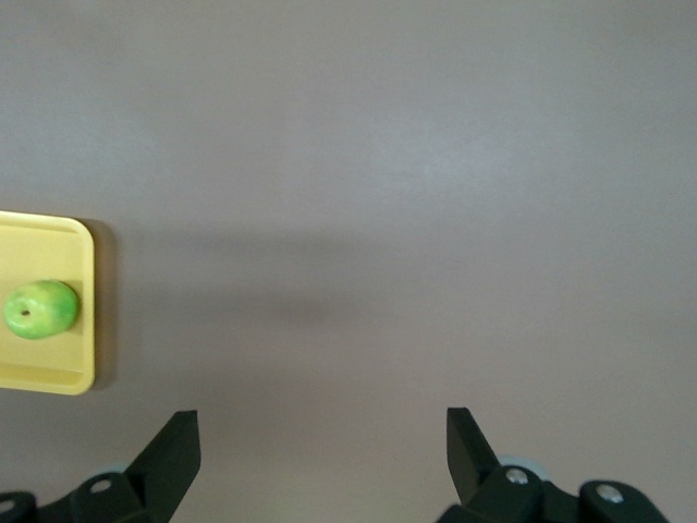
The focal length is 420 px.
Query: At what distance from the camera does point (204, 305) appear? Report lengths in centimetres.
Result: 62.0
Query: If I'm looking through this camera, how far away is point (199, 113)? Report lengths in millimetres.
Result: 576
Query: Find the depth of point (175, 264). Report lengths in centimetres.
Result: 61.2
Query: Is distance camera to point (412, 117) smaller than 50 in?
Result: Yep
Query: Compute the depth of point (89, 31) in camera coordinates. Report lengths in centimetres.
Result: 56.5
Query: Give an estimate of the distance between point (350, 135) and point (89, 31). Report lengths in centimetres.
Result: 38.0
